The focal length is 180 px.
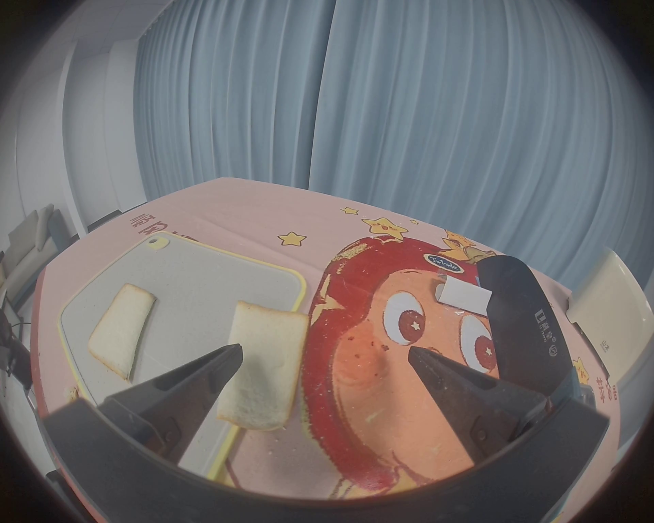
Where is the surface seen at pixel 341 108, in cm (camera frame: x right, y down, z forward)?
(6.4, -71.5, 67.6)

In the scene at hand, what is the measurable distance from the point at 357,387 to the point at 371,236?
211mm

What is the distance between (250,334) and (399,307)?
130 millimetres

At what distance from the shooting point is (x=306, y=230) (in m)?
0.260

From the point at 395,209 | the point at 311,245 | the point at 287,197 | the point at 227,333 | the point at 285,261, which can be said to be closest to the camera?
the point at 227,333

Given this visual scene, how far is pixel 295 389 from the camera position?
9.5 centimetres

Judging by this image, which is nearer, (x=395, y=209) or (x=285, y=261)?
(x=285, y=261)

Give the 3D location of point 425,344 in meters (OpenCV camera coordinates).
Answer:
(0.080, 0.068, 0.129)

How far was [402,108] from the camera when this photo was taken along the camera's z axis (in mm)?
587

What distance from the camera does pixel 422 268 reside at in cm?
21.7

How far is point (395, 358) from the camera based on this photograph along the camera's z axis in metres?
0.118

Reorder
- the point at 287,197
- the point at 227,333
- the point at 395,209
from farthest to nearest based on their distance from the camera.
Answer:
1. the point at 395,209
2. the point at 287,197
3. the point at 227,333

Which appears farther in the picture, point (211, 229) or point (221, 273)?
point (211, 229)

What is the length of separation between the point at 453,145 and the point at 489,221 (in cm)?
39.9

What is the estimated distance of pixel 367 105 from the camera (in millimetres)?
621

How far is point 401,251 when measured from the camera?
243mm

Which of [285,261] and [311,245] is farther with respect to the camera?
[311,245]

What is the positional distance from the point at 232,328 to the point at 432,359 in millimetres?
131

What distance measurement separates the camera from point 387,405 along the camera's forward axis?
9.1 centimetres

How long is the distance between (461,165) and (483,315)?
772 millimetres

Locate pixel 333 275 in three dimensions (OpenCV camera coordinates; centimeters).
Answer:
(0.6, 1.5, 18.5)

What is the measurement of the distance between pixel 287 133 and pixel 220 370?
1065 millimetres

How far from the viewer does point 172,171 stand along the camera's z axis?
1.351 meters
